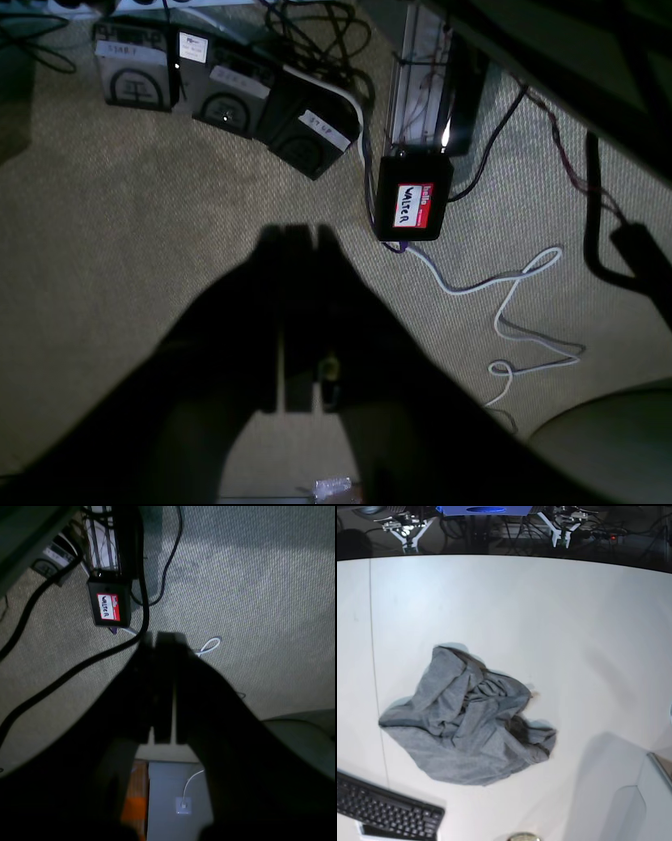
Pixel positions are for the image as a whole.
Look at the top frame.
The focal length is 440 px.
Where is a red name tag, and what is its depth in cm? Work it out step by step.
Position in the image: (413, 204)
Opposite edges: (410, 227), (416, 184)
Size in the image = √((416 − 410)² + (227 − 184)²) = 43 px
Physical size ≈ 6.9 cm
Distance from the camera = focal length × physical size / size in the image = 440 × 6.9 / 43 = 70.6 cm
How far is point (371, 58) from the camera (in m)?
0.604
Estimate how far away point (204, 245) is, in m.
0.795
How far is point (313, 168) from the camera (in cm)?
67.6
